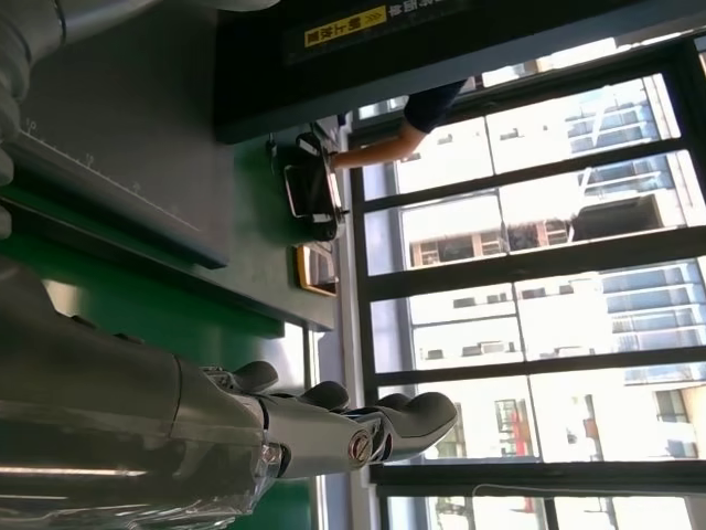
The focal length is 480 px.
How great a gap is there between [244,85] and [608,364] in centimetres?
279.4

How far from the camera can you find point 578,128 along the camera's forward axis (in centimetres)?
305.5

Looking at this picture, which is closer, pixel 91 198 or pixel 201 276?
pixel 91 198

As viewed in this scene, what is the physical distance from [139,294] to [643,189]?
3055 millimetres

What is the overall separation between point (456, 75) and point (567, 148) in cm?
292.9

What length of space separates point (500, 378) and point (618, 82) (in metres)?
1.949

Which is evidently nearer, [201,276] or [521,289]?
[201,276]

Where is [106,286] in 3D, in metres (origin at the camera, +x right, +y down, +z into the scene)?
(-0.233, 0.020, 0.436)

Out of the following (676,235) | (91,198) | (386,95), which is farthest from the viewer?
(676,235)

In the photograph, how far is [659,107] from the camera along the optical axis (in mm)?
2862

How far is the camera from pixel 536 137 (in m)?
3.169

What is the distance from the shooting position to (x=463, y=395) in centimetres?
305.1

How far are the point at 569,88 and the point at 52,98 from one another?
10.965ft

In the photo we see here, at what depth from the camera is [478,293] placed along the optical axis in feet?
10.303

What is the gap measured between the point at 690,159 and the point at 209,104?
9.982 feet

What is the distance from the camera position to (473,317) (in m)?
3.124

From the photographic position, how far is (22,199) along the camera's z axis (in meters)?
0.322

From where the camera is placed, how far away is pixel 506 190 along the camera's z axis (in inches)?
125.86

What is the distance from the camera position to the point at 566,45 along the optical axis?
17.74 inches

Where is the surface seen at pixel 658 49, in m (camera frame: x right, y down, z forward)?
(1.804, -1.278, 2.899)

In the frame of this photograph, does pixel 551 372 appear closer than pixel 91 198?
No

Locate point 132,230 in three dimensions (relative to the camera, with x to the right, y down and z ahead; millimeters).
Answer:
(-194, -30, 409)

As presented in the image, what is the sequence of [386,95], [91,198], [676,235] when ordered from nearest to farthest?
[91,198] → [386,95] → [676,235]
